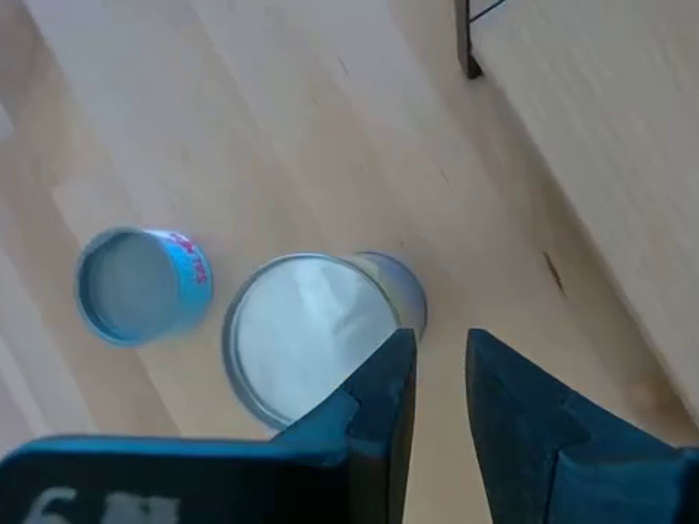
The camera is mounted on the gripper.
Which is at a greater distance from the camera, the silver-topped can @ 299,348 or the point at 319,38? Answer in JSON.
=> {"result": "point at 319,38"}
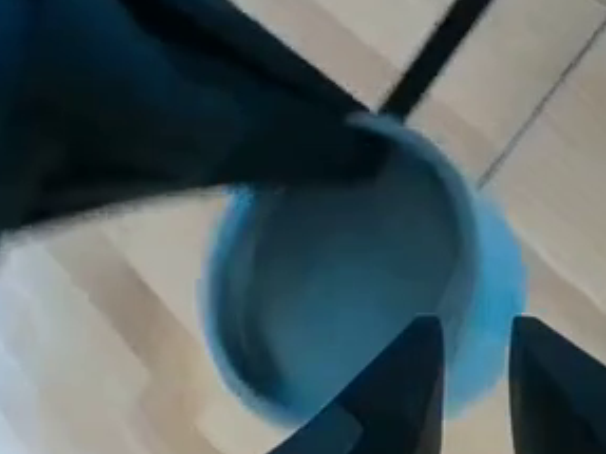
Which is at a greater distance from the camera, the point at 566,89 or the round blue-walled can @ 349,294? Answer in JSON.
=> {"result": "point at 566,89"}
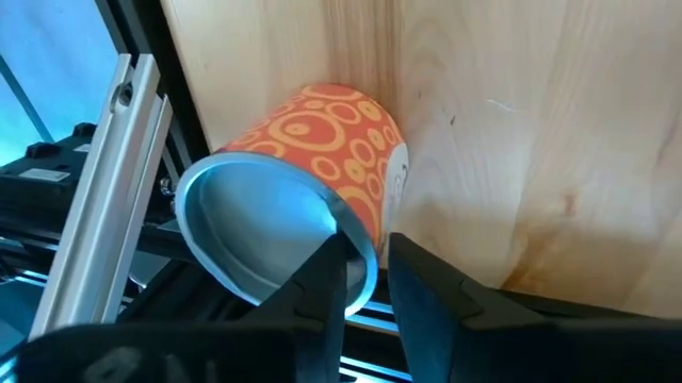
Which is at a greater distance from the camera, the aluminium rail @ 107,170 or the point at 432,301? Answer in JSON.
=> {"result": "aluminium rail @ 107,170"}
